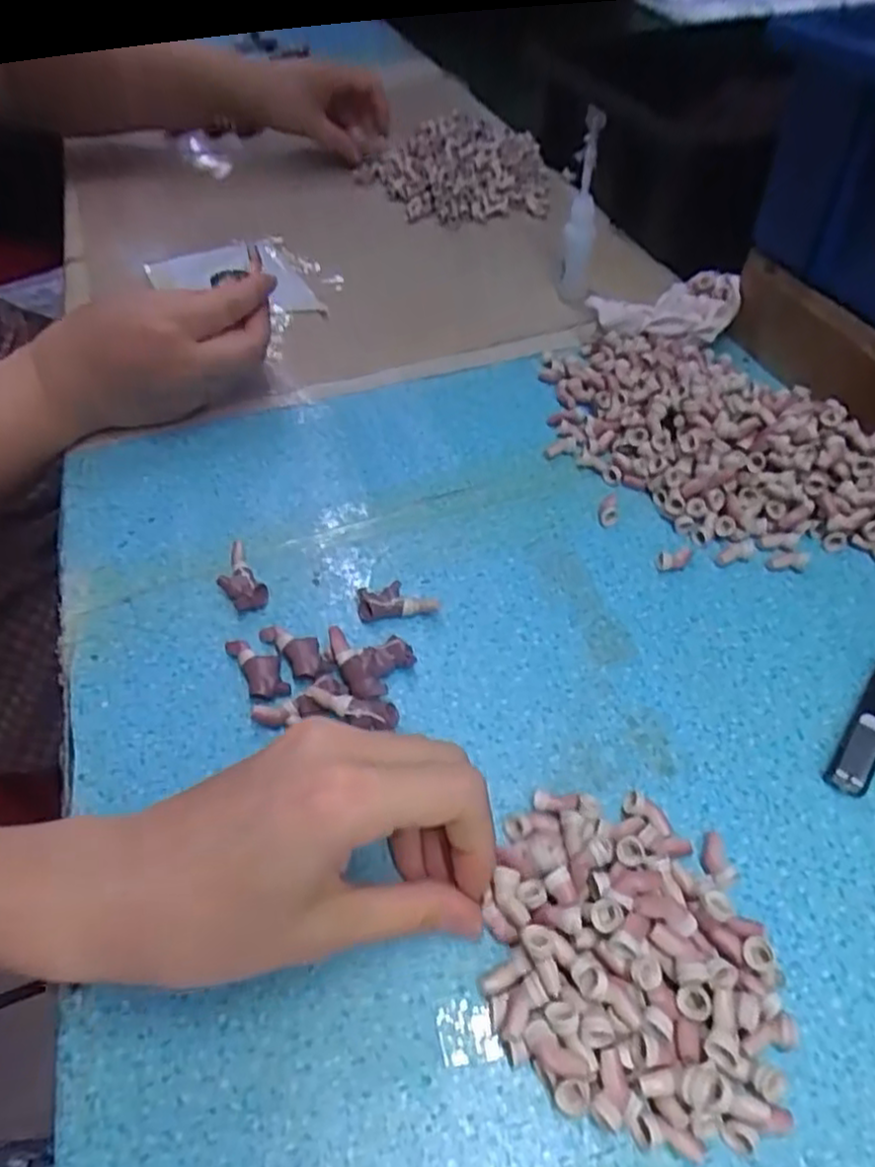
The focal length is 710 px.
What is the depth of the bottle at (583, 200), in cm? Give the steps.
Edge pixels: (589, 106), (573, 304)
Actual size ≈ 13.8 cm
Size in the image = √((589 − 573)² + (304 − 106)²) = 199 px
Distance = focal length × actual size ÷ size in the image = 710 × 13.8 ÷ 199 = 49.2 cm
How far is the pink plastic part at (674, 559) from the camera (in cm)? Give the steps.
Edge pixels: (656, 564), (692, 556)
Actual size ≈ 1.8 cm
Size in the image = √((692 − 656)² + (564 − 556)²) = 37 px
Distance = focal length × actual size ÷ size in the image = 710 × 1.8 ÷ 37 = 34.5 cm
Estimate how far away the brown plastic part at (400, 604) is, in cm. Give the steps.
Edge pixels: (357, 611), (437, 601)
Actual size ≈ 3.8 cm
Size in the image = √((437 − 357)² + (611 − 601)²) = 81 px
Distance = focal length × actual size ÷ size in the image = 710 × 3.8 ÷ 81 = 33.3 cm
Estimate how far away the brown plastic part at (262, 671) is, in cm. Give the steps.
Edge pixels: (237, 640), (269, 702)
Actual size ≈ 3.1 cm
Size in the image = √((269 − 237)² + (702 − 640)²) = 70 px
Distance = focal length × actual size ÷ size in the image = 710 × 3.1 ÷ 70 = 31.4 cm
